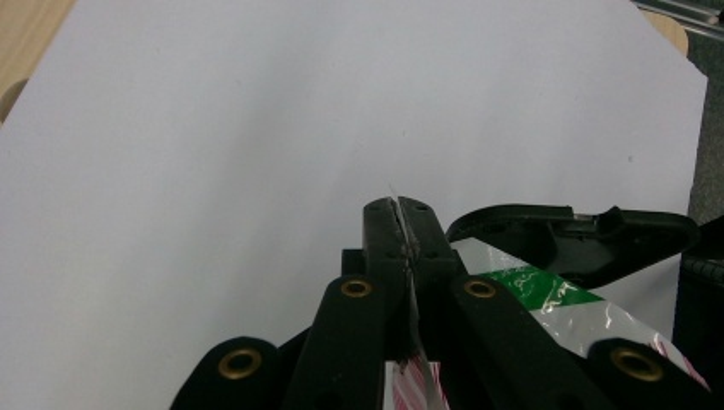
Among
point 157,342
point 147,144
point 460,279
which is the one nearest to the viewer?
point 460,279

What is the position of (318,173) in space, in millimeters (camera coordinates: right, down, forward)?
(-31, -23, 271)

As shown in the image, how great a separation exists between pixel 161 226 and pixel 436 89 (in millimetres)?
227

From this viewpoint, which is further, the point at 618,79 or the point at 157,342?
the point at 618,79

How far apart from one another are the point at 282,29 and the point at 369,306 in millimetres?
285

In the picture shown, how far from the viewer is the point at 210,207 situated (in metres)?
0.265

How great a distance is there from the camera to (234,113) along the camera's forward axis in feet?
0.921

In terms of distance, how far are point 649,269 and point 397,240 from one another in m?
0.255

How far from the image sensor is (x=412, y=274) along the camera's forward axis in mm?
84

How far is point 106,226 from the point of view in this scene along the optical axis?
262 millimetres

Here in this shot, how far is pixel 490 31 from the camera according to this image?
29.5 cm

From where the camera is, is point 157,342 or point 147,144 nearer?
point 157,342

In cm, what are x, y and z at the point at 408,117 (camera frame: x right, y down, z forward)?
(3.7, -6.6, 28.0)

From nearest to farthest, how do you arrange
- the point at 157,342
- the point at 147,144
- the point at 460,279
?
the point at 460,279 → the point at 157,342 → the point at 147,144

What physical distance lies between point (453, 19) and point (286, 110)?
15.4cm

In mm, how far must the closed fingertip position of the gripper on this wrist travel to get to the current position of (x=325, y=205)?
158

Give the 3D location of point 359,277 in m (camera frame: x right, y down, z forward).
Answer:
(0.000, 0.015, 0.077)

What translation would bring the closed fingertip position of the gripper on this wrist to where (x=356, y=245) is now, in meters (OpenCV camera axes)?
(-0.014, 0.022, 0.148)

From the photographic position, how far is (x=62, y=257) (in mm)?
258

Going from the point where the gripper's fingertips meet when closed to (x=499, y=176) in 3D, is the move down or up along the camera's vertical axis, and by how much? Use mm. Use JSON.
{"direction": "up", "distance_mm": 27}

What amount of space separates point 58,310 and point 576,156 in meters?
0.382

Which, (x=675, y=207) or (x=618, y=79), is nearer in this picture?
(x=675, y=207)

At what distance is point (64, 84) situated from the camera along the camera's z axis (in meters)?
0.286

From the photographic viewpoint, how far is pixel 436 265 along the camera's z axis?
8.3 centimetres

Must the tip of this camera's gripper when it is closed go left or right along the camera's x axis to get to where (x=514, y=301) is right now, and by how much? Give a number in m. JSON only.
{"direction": "right", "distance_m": 0.018}

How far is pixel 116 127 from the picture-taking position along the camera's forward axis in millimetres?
278

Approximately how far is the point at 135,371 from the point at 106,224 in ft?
0.340
